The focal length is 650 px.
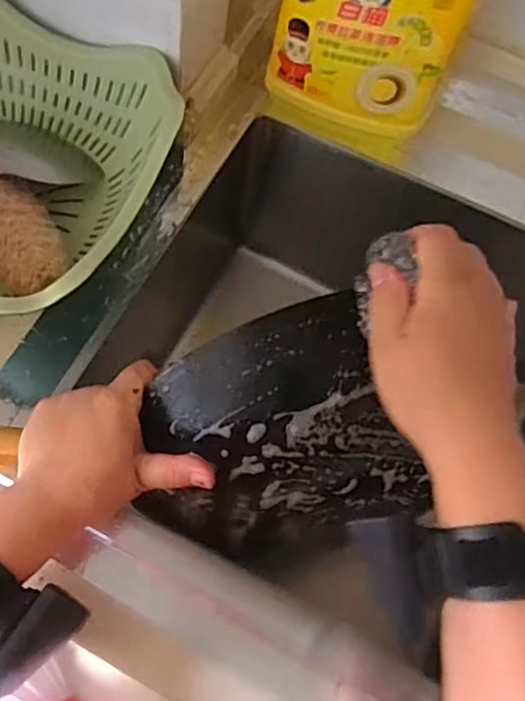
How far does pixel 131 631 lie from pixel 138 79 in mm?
419

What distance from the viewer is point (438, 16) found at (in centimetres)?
51.7

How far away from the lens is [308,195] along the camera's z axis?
84.7cm

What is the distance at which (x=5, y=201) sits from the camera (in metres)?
0.472

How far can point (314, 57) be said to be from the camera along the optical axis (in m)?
0.567

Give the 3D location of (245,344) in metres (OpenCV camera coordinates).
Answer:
(-0.013, -0.001, 0.394)

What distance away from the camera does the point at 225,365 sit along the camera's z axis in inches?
15.58

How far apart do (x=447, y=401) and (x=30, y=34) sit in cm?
44.7

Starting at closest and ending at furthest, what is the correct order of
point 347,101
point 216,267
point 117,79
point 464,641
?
point 464,641 < point 117,79 < point 347,101 < point 216,267

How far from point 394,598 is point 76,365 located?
0.933 feet

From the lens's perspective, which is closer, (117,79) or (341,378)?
(341,378)

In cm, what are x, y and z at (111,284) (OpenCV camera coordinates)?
(-12.6, -5.2, 52.7)

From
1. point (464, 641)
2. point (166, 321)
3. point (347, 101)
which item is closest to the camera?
point (464, 641)

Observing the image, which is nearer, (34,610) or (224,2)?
(34,610)

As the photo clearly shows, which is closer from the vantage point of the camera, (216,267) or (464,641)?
(464,641)

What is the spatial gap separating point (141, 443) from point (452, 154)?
442 millimetres

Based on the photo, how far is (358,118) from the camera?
1.989ft

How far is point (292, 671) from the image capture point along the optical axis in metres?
0.421

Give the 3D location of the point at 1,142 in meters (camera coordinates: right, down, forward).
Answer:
(-0.203, -0.157, 0.497)

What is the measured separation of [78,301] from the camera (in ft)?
1.687

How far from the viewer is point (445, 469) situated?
0.340 m

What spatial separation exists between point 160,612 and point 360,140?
1.460 feet

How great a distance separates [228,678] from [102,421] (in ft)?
0.632
